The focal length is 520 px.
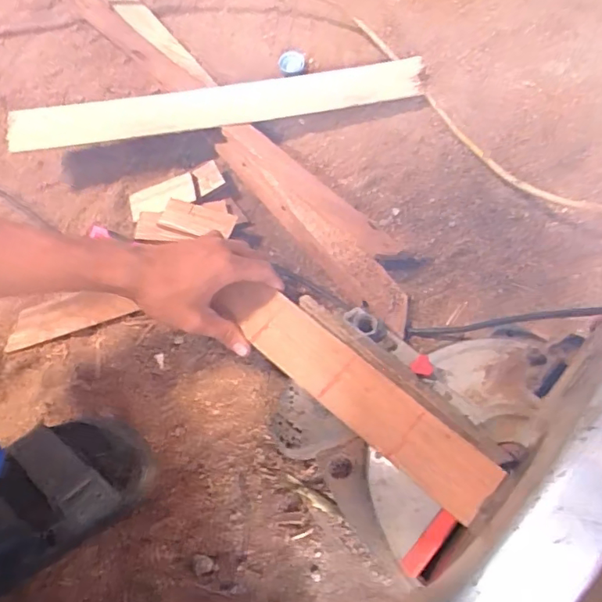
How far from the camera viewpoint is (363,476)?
0.438m

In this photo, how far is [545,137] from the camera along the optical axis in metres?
0.623

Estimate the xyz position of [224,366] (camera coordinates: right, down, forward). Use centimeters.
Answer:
(-7.7, 6.6, 52.5)

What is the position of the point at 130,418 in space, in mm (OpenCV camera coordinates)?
(-164, 114, 502)

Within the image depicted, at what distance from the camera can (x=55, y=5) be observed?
28.78 inches

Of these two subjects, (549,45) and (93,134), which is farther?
(549,45)

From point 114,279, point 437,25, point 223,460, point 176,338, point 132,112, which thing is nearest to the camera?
point 114,279

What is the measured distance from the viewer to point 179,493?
1.538 feet

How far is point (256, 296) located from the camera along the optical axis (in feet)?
1.569

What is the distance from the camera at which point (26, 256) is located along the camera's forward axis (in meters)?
0.371

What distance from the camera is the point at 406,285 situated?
54.9cm

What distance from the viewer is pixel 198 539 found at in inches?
17.69

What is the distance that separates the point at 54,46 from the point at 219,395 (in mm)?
555

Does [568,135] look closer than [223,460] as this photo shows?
No

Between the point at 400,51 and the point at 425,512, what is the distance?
0.566 m

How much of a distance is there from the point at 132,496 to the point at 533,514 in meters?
0.340

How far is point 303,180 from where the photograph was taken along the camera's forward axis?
1.897 feet

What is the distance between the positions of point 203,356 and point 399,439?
0.707 feet

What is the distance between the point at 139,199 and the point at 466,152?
38.9 centimetres

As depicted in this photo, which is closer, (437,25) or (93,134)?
(93,134)

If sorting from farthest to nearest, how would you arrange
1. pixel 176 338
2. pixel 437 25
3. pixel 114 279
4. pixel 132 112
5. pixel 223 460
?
pixel 437 25 → pixel 132 112 → pixel 176 338 → pixel 223 460 → pixel 114 279

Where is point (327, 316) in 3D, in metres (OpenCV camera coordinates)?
(0.023, 0.013, 0.452)

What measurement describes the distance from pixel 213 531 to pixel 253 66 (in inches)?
21.79
